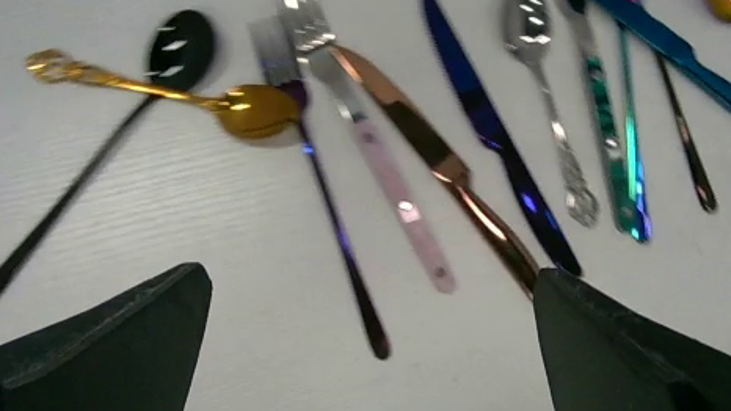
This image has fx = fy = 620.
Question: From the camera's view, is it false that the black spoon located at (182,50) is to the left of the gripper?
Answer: no

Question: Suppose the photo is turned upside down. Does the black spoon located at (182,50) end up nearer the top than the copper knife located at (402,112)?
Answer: no

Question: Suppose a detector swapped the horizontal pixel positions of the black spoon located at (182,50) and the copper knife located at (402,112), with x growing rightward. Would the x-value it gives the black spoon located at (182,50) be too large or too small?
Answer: too large

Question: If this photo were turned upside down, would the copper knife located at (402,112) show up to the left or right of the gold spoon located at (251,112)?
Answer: left

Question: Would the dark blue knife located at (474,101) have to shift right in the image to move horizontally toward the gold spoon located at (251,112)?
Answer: no

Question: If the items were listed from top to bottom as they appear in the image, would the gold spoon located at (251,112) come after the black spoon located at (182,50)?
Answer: yes

